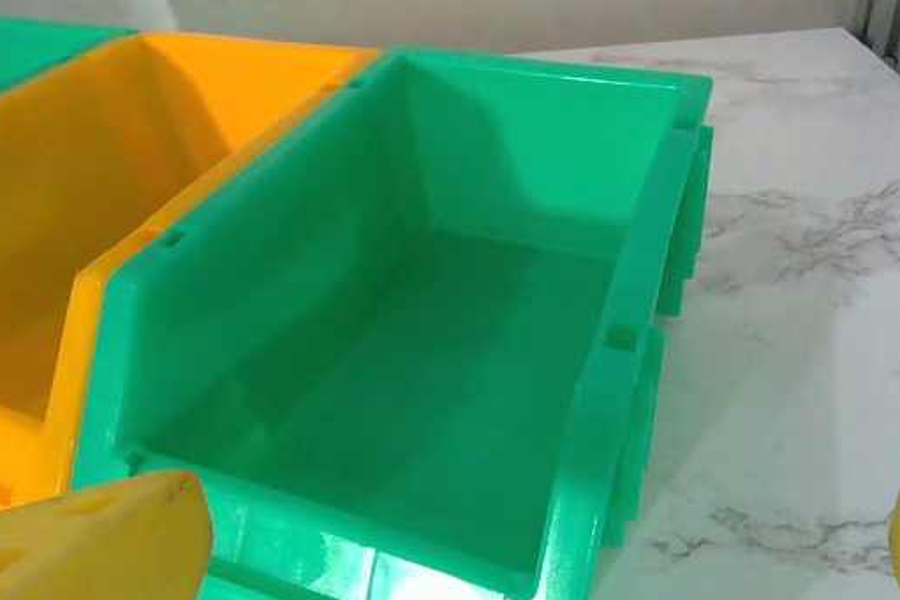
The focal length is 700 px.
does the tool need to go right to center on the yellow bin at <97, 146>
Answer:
no
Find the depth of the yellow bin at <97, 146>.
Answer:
about 264 mm
